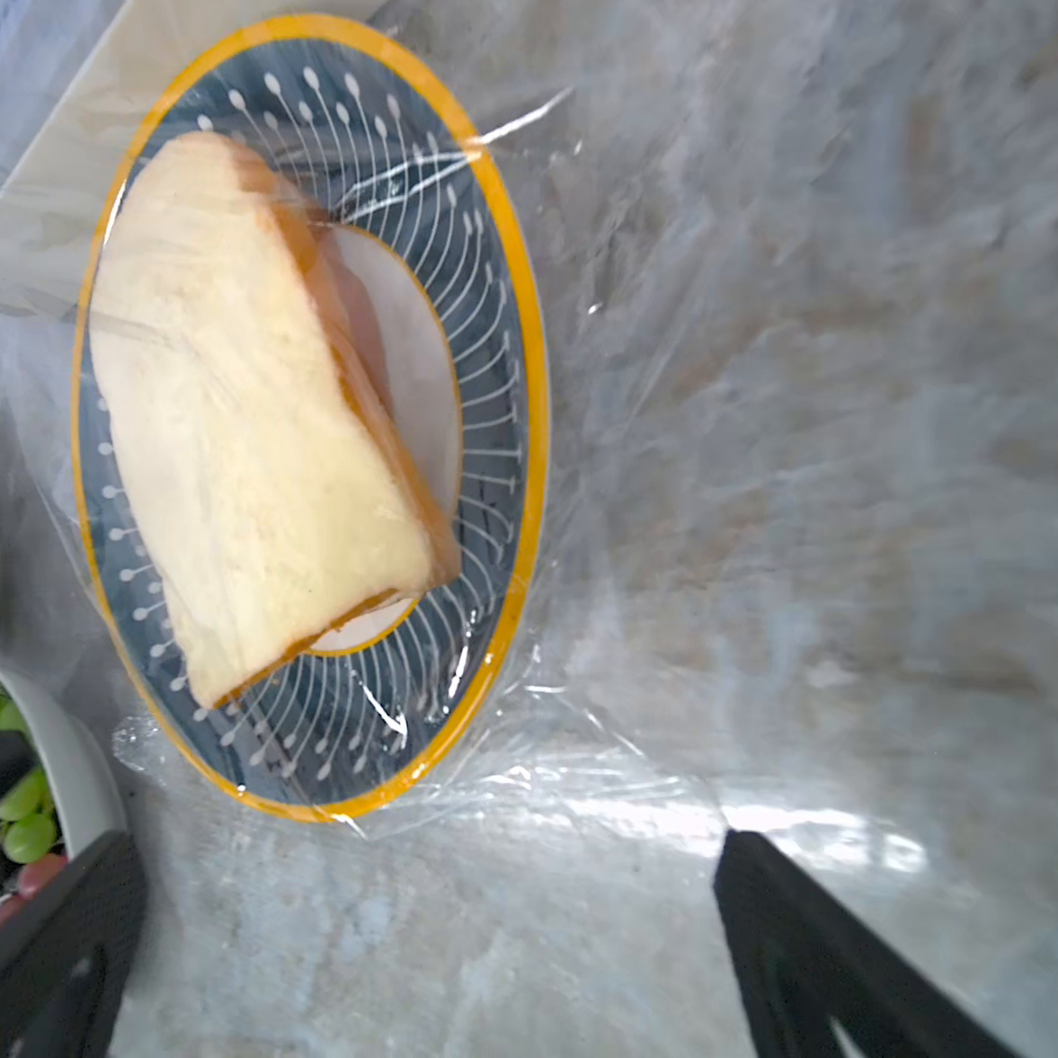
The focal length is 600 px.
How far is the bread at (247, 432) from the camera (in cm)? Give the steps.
Real span ≈ 14.6 cm
Endpoints: (139, 172), (329, 627)
Span in pixels = √((329 − 139)² + (627 − 172)²) = 493 px
Depth = focal length × real span ÷ span in pixels = 600 × 14.6 ÷ 493 = 17.8 cm
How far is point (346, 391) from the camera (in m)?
0.156
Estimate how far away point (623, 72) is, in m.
0.143
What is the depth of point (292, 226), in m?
0.168
